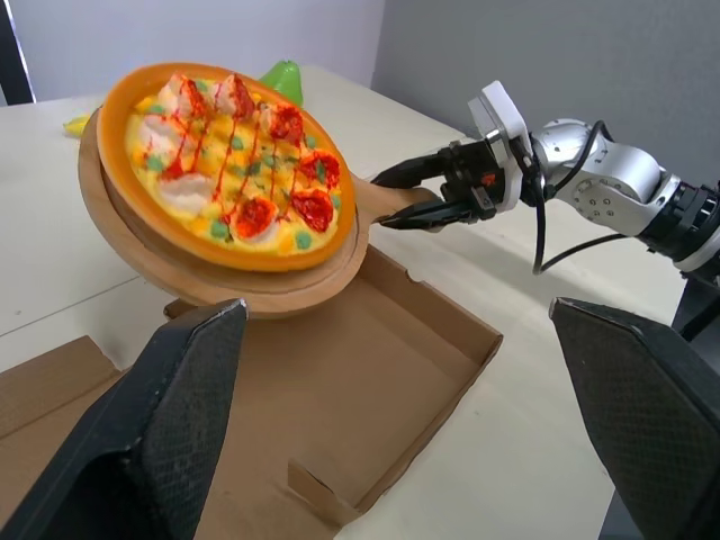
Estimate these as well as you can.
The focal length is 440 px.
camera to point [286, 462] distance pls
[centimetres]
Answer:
27.2 cm
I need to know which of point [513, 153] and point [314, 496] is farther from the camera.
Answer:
point [513, 153]
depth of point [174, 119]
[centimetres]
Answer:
26.7 cm
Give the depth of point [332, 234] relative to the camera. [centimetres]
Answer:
30.2 cm
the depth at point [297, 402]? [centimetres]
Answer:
30.9 cm
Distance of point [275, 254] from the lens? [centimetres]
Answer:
26.8 cm
